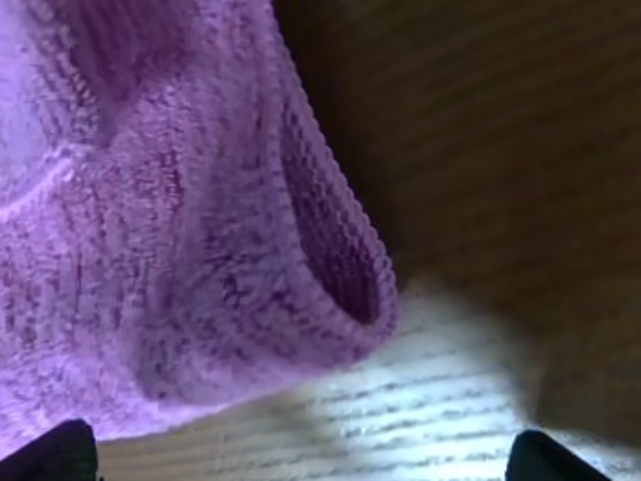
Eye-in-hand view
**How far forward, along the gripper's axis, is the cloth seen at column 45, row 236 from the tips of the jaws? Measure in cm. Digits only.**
4.4

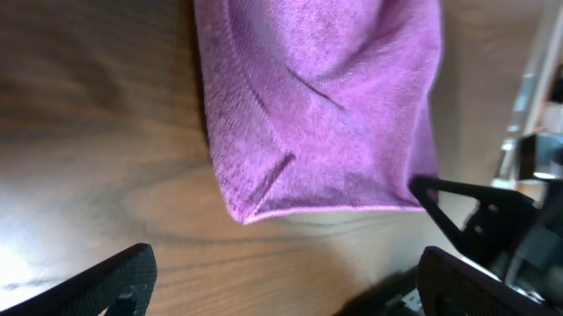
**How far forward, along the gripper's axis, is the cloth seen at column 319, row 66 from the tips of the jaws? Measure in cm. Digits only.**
14.7

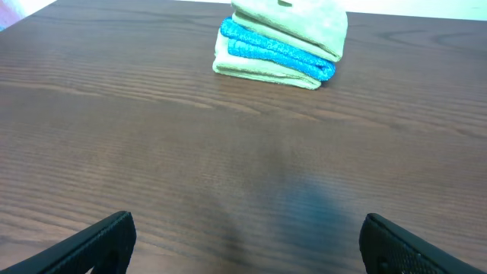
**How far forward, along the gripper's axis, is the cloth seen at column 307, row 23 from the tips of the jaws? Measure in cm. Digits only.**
26.5

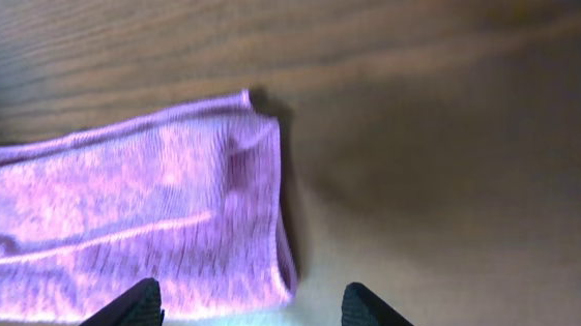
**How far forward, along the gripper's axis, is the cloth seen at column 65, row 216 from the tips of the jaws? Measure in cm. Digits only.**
10.9

